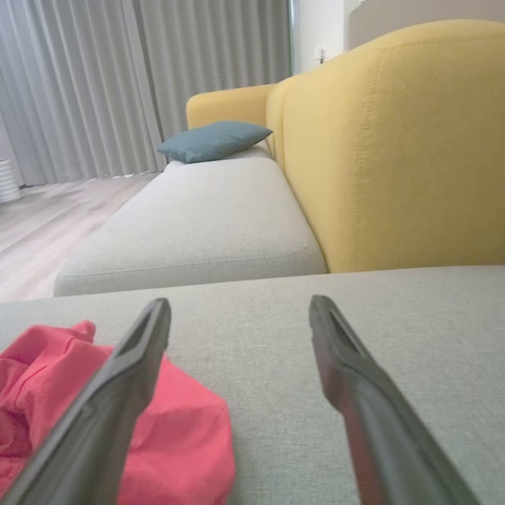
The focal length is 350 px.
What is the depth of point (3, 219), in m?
2.623
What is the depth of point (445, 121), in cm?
47.5
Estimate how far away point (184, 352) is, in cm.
34.4
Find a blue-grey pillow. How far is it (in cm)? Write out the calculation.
Pixel: (214, 141)
Edges: (166, 155), (264, 127)
Size in pixels = sqrt((264 - 166)^2 + (155 - 127)^2) = 102 px
Physical size: about 52.4 cm
Distance from the camera = focal length * physical size / size in pixels = 350 * 52.4 / 102 = 179.8 cm
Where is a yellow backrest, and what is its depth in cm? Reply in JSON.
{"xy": [413, 128], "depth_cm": 48.4}
